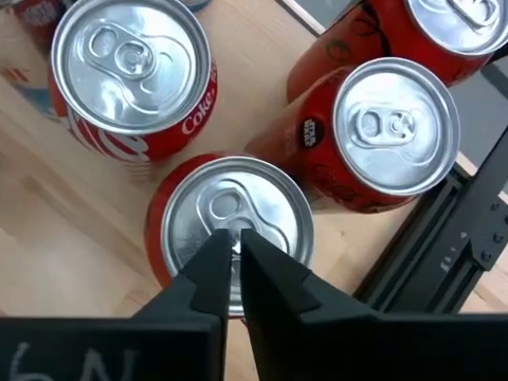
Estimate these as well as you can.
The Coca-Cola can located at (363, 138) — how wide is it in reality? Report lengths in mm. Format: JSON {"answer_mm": 67}
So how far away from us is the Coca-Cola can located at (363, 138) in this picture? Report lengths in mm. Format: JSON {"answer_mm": 124}
